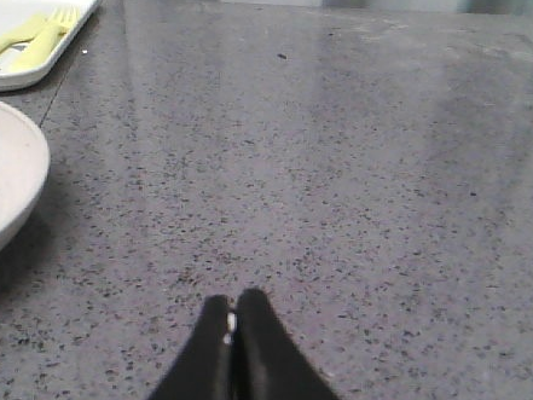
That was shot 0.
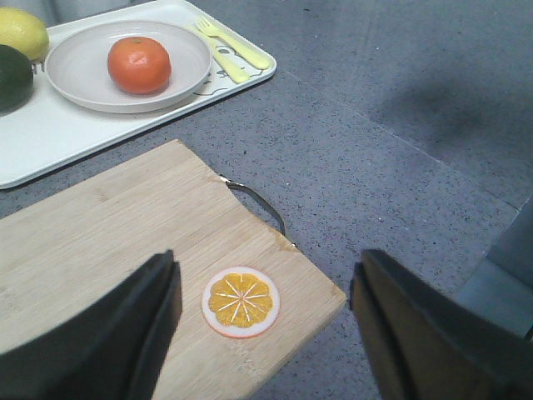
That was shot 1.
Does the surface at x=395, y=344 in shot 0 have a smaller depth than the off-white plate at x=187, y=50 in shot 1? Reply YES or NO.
YES.
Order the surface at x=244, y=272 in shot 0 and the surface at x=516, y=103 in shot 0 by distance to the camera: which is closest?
The surface at x=244, y=272 in shot 0.
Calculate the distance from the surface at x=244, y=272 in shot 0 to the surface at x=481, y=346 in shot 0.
About 9.3 cm.
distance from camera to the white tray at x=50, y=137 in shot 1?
About 44.1 cm.
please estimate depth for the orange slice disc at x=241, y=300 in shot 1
About 30.8 cm.
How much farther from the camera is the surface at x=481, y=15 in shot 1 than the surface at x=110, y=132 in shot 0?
38.7 cm.
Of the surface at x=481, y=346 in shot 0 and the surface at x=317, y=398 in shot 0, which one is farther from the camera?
The surface at x=481, y=346 in shot 0.
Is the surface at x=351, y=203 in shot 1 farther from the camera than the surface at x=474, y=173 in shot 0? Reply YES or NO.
YES.
